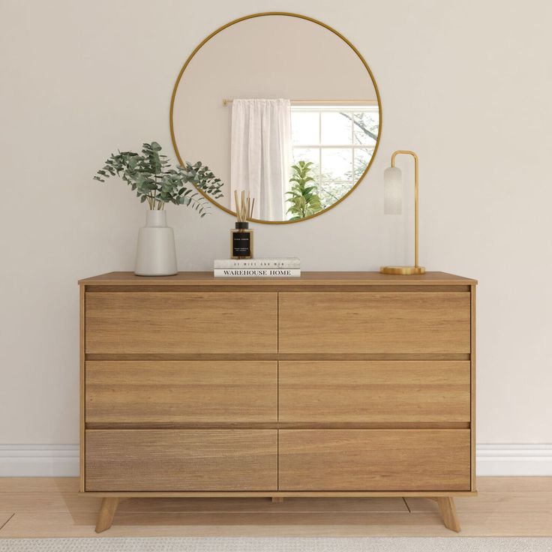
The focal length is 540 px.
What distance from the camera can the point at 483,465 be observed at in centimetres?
248

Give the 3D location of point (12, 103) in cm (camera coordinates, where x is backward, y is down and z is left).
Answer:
(-242, -76, 117)

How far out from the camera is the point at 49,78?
2.41 m

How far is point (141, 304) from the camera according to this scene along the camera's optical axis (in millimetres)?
1918

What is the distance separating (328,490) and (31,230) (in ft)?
5.55

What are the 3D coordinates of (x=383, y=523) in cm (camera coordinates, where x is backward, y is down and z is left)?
(-207, 94, -41)

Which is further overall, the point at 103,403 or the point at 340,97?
the point at 340,97

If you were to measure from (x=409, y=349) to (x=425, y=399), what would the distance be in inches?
7.3

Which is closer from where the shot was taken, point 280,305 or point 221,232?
point 280,305

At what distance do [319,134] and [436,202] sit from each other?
0.60 meters

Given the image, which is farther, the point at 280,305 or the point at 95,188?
the point at 95,188

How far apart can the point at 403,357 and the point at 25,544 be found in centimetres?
148

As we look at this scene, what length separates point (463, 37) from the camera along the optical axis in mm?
2404

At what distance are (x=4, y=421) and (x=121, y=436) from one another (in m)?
0.89

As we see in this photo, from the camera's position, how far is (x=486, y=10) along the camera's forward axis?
240cm

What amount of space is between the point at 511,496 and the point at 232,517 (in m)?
1.16

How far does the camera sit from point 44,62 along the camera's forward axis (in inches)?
94.7

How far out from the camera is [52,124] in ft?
7.95

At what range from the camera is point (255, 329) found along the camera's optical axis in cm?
192

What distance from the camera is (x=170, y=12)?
2398 mm

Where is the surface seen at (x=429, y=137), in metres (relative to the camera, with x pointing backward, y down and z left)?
(-2.42, -0.62, -0.68)
